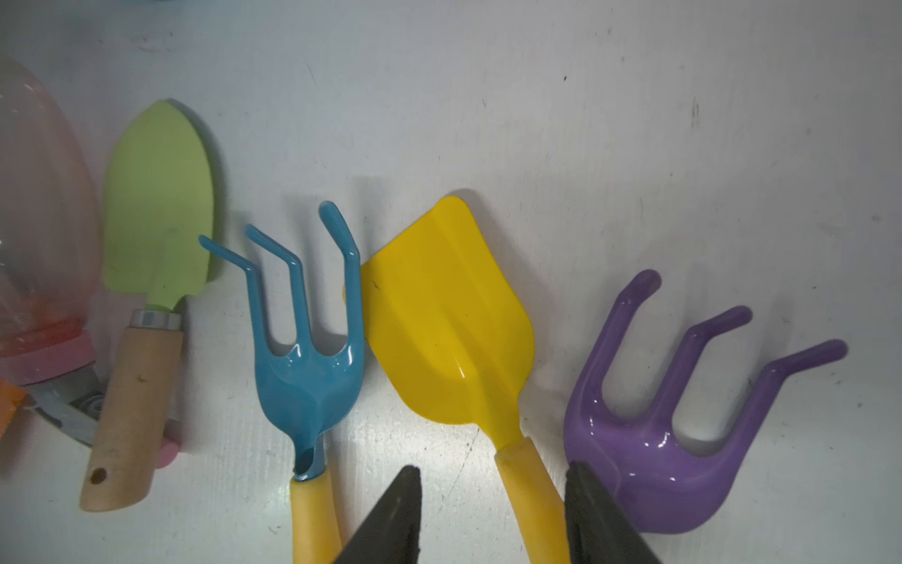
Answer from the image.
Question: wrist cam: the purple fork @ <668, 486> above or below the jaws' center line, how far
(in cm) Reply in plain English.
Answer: In the gripper frame, the vertical correction needed to align with the purple fork @ <668, 486> is 3.7 cm down.

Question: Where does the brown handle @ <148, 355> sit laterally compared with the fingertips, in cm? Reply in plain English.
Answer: The horizontal offset in the image from the tool tip to the brown handle @ <148, 355> is 16.4 cm to the left.

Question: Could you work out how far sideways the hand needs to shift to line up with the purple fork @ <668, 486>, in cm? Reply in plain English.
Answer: Centering the tool tip on the purple fork @ <668, 486> calls for a sideways translation of 8.1 cm to the right.

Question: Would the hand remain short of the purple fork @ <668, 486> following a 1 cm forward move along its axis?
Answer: yes

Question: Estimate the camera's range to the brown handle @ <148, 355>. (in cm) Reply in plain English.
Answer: Relative to the camera, the brown handle @ <148, 355> sits at a depth of 15.9 cm.

